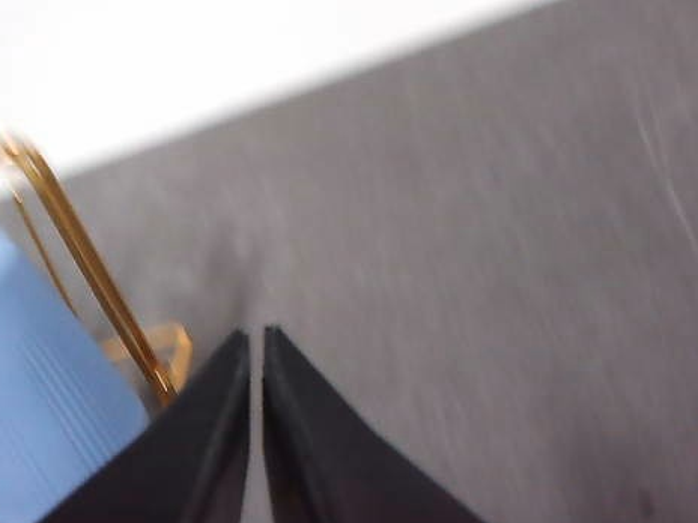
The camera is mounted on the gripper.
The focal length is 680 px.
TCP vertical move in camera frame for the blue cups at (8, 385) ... down
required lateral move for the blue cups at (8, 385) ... left
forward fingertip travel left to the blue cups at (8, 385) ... 0.127 m
